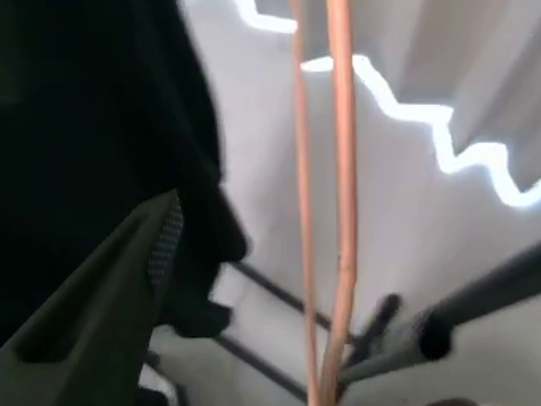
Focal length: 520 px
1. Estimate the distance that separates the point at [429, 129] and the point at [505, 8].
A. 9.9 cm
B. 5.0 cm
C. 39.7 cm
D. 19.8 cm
C
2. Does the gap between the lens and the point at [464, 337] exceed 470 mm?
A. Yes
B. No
A
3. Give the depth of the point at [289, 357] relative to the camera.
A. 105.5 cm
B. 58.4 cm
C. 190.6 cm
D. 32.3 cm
A
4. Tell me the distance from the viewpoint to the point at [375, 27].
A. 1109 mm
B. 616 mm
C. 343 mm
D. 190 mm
A
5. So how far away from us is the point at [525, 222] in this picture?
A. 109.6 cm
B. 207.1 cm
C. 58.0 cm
A
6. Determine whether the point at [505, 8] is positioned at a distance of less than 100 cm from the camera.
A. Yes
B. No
A
